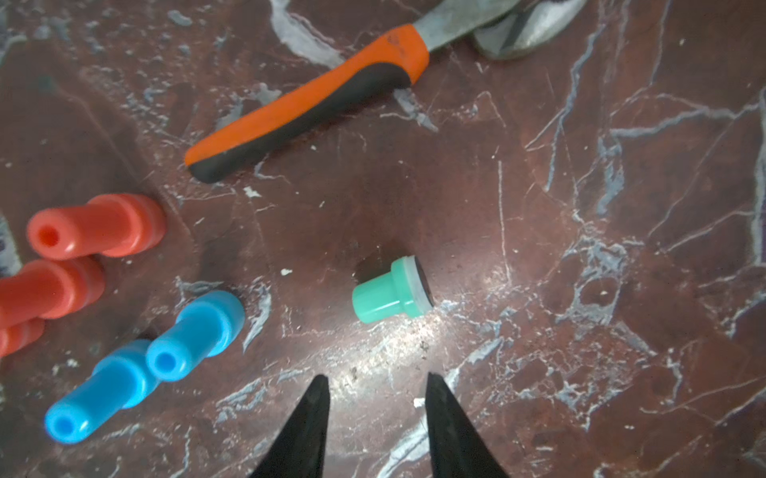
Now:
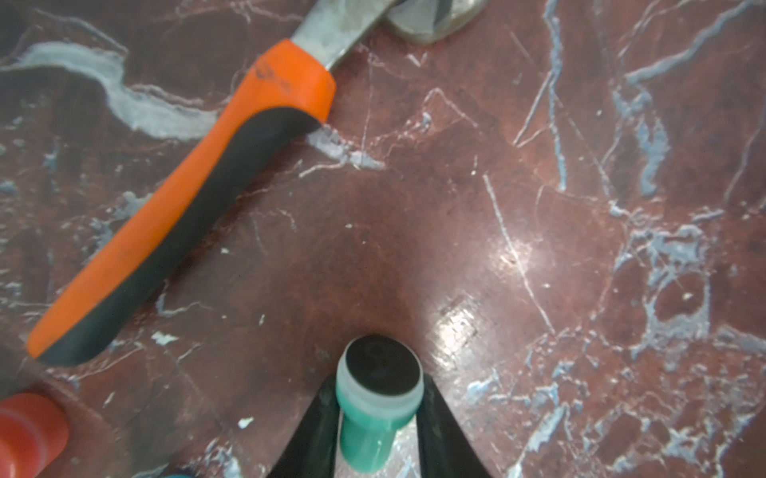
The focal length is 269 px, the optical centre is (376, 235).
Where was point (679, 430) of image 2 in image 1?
[570, 384]
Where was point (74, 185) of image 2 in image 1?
[228, 65]
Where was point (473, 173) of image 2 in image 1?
[492, 157]
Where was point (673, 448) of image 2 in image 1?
[562, 395]
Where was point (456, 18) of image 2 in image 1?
[515, 50]
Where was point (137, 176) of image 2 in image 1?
[272, 74]
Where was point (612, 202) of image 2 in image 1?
[575, 211]
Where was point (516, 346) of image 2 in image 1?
[482, 286]
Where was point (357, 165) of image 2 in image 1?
[419, 123]
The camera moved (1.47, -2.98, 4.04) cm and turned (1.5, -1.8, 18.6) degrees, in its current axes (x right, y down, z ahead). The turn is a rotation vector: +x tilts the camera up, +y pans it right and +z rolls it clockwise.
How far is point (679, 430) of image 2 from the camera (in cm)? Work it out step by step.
In image 1: (570, 384)
Lens distortion: small, but non-square pixels can throw off triangulation
Estimated depth ≈ 10.6 cm
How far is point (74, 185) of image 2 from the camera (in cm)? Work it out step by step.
In image 1: (228, 65)
Lens distortion: small, but non-square pixels can throw off triangulation
Estimated depth ≈ 8.7 cm
